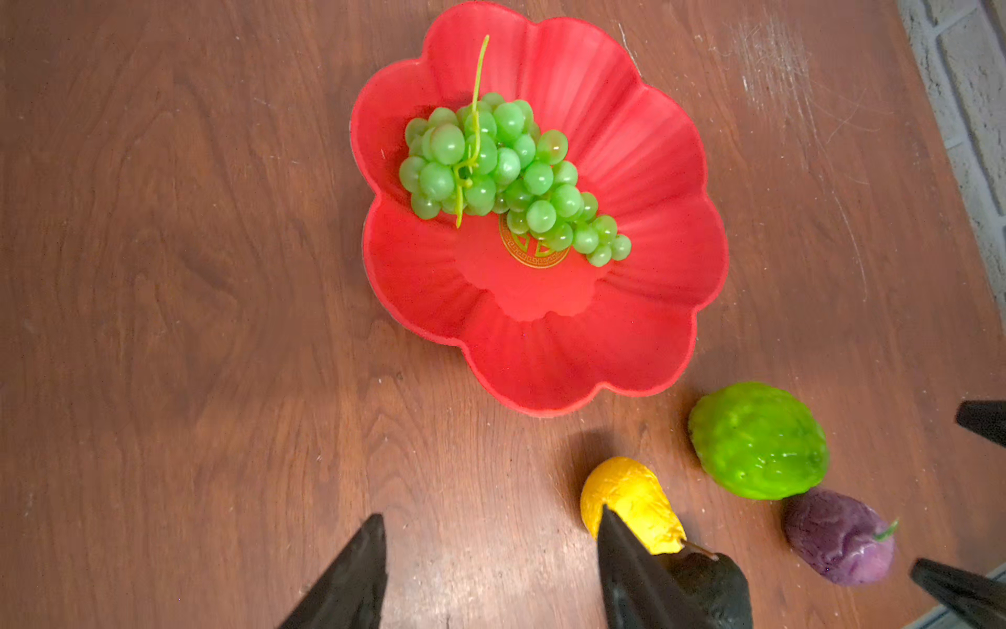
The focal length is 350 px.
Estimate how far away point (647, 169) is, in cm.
27.7
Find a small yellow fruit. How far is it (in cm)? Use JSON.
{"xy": [623, 486], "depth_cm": 21.3}
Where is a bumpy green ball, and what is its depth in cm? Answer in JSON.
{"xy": [760, 444], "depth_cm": 22.6}
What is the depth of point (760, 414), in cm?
23.0
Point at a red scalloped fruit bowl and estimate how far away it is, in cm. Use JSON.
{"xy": [564, 331], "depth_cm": 25.0}
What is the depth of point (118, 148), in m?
0.201
